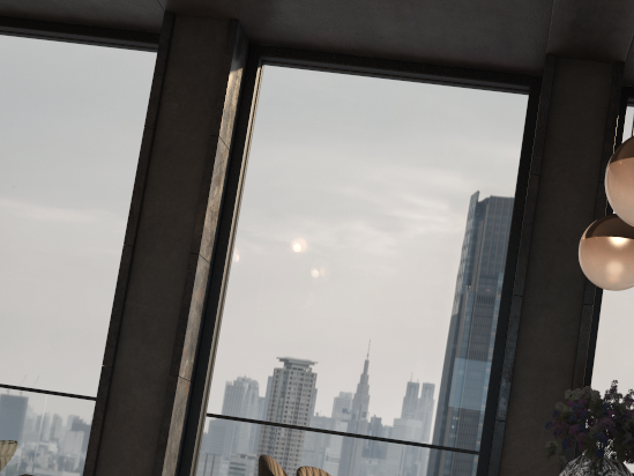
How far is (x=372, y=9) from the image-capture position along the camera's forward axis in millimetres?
4988

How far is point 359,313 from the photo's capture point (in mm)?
5181

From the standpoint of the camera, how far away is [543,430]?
4620 millimetres

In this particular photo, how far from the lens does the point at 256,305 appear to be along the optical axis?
528 cm

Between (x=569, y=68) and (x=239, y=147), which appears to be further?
(x=239, y=147)

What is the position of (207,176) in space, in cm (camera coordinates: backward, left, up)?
(-518, 53, 29)

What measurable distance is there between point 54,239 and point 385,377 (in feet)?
6.16

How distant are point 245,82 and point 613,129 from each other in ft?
6.28

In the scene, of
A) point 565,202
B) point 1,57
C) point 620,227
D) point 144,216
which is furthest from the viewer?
point 1,57

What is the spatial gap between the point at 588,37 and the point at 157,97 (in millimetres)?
2111

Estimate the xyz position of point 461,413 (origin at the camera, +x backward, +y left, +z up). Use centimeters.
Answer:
(-497, -71, -86)

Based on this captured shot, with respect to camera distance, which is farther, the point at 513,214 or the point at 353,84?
the point at 353,84

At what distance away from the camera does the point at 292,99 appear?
5.53 metres

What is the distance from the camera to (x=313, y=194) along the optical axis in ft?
17.7

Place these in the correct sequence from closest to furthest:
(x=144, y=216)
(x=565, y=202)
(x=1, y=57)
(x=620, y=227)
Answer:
(x=620, y=227)
(x=565, y=202)
(x=144, y=216)
(x=1, y=57)

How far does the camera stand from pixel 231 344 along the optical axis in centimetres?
524

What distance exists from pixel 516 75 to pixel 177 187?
1807 millimetres

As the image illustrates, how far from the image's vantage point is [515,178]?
5.23m

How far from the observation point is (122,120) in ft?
18.5

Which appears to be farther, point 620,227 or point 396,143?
point 396,143

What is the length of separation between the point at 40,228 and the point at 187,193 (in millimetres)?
899

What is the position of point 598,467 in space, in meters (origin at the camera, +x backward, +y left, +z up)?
(-2.56, -0.73, -0.59)

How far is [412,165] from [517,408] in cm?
141
